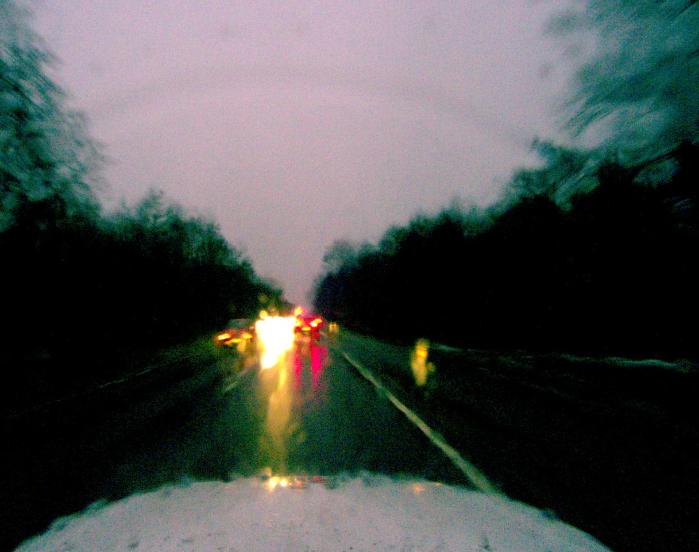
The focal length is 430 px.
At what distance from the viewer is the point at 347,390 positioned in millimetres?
8869

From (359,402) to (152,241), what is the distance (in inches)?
1365

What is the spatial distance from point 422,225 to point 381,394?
2426cm

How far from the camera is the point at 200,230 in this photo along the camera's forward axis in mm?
47329

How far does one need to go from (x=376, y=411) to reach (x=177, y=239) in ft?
139

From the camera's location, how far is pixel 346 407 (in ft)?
23.6

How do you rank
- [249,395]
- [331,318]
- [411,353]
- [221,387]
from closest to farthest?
[249,395]
[221,387]
[411,353]
[331,318]

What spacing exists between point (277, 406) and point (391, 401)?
204cm

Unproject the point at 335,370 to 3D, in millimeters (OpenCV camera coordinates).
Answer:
(-394, 2616, 11845)

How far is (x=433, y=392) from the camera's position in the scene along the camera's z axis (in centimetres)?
910

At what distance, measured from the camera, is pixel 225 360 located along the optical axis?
2121cm

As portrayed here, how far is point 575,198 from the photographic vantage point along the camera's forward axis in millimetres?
15533

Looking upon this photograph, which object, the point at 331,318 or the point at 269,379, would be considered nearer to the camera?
the point at 269,379

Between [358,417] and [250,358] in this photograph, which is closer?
[358,417]

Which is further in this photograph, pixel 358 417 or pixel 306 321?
pixel 306 321

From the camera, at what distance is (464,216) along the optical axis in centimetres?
2676

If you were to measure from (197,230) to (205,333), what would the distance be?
12.0 m

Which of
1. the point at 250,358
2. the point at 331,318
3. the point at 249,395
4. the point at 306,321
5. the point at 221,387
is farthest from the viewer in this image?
the point at 331,318

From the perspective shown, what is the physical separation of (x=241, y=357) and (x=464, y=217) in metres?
15.2

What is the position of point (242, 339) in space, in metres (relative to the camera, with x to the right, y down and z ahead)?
(-5.47, 3.22, 21.47)

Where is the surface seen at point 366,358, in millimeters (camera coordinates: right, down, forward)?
(623, 3014, 15861)

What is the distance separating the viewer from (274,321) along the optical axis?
5143cm

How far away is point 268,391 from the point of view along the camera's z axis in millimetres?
8634
